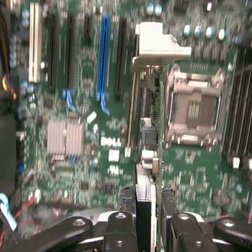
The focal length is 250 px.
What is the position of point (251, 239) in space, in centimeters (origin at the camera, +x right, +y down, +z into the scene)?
(4.6, 4.2, 9.1)

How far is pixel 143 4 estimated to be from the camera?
29.4 cm

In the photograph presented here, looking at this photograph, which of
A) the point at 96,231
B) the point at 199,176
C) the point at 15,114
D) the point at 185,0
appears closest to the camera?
the point at 96,231

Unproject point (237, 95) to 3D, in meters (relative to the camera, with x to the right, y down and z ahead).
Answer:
(0.138, -0.038, 0.308)

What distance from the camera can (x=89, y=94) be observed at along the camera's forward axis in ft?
1.032

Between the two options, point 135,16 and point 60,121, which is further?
point 60,121

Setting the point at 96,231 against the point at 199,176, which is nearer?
the point at 96,231

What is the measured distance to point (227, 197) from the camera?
0.331 m

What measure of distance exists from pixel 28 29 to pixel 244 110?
0.281 metres

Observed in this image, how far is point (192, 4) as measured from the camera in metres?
0.292

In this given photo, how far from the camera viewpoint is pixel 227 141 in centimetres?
31.7

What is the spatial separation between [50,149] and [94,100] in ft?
0.269

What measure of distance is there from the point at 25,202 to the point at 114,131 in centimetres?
15.3

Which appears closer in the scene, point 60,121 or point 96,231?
point 96,231

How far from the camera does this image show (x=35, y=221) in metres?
0.345

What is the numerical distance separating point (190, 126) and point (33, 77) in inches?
7.84

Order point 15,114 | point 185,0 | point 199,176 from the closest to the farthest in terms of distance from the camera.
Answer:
1. point 185,0
2. point 15,114
3. point 199,176

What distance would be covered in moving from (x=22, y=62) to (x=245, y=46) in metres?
0.269

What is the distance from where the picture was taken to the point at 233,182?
13.01 inches

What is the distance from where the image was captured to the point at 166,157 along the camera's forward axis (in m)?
0.326

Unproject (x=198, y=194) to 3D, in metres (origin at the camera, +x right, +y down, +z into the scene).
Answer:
(0.097, 0.091, 0.335)

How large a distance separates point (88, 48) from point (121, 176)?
0.167 m

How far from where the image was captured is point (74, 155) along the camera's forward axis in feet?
1.054
